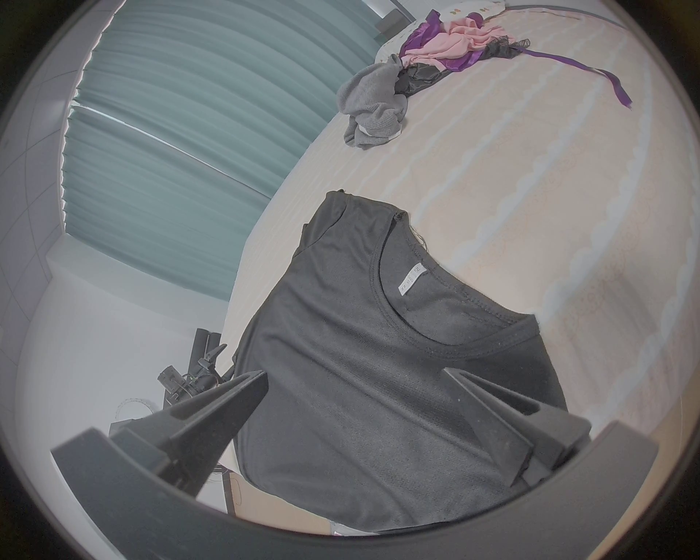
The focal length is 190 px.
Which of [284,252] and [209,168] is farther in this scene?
[209,168]

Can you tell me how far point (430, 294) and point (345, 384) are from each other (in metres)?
0.12

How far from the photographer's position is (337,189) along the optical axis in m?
0.38

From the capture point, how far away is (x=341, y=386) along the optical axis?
18.4cm

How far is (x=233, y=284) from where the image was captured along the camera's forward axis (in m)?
2.21

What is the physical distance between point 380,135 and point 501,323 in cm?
36.1

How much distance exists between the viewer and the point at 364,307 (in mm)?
201

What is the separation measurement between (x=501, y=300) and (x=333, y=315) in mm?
180

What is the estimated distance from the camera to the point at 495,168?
140mm

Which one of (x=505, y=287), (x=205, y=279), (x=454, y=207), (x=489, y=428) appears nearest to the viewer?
(x=489, y=428)

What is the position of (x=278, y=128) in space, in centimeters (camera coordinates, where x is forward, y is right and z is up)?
(113.4, -53.6, 113.7)

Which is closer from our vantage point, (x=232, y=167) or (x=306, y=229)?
(x=306, y=229)

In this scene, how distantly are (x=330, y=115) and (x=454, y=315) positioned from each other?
163.8 cm

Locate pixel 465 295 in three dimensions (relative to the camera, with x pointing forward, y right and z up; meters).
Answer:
(0.130, 0.088, -0.012)

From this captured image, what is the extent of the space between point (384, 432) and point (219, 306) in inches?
112.12

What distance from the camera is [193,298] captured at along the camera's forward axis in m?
2.05

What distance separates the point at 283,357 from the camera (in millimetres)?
292

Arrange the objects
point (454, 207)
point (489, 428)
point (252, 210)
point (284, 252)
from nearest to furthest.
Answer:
point (489, 428), point (454, 207), point (284, 252), point (252, 210)

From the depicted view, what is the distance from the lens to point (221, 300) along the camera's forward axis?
2.35 metres

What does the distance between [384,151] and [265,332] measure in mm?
432

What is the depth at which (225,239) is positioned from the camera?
67.99 inches

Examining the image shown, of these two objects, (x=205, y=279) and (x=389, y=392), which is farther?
(x=205, y=279)

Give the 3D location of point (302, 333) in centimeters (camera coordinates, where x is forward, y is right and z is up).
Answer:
(27.3, -7.1, -7.9)
